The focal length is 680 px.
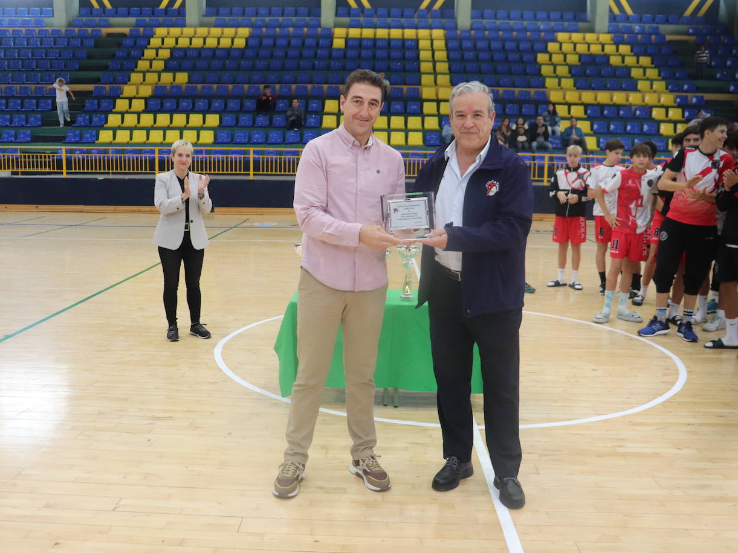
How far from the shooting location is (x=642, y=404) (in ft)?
13.9

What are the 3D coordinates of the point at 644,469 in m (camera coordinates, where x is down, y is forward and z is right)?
(0.94, 3.33, 1.35)

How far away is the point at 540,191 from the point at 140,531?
44.3 feet

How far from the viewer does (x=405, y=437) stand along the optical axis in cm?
367

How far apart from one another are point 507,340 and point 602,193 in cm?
445

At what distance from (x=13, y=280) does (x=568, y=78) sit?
650 inches

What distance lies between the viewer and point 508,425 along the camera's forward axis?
2.97 m

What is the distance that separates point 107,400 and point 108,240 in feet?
24.8

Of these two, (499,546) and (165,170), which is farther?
(165,170)

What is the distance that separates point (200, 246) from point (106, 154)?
1217 centimetres

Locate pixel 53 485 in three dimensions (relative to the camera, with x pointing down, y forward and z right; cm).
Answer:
(94, 300, -141)

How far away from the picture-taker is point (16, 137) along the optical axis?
17312 millimetres

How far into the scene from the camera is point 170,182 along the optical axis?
206 inches

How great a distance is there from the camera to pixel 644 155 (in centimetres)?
618

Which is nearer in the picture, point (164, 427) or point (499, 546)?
point (499, 546)

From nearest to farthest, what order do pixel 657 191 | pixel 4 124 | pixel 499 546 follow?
pixel 499 546, pixel 657 191, pixel 4 124

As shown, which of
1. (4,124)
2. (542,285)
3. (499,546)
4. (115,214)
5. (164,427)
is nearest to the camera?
(499,546)

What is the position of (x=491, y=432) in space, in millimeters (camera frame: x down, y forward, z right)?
(694, 3020, 542)

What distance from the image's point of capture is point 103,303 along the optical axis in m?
6.61

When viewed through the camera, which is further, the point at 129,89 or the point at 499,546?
the point at 129,89

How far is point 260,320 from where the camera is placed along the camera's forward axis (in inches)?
240

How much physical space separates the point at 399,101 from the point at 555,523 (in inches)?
665

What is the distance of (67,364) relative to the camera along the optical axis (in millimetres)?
4734
